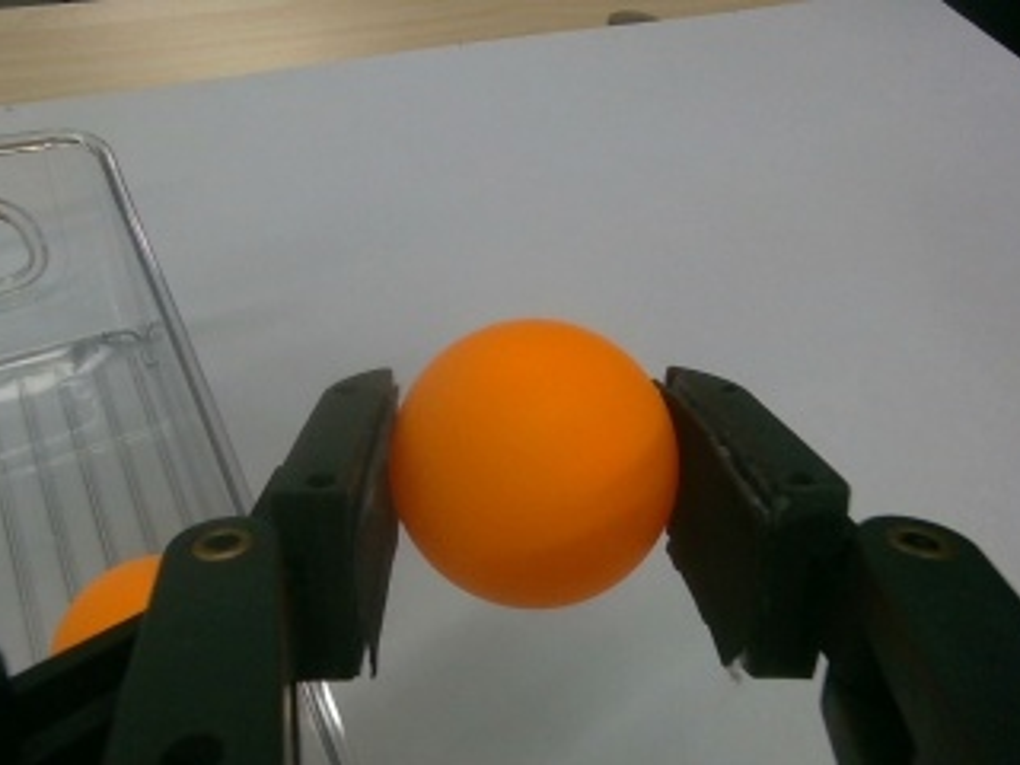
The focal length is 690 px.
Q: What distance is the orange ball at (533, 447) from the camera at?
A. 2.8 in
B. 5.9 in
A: A.
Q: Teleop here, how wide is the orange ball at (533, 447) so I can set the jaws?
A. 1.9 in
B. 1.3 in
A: B.
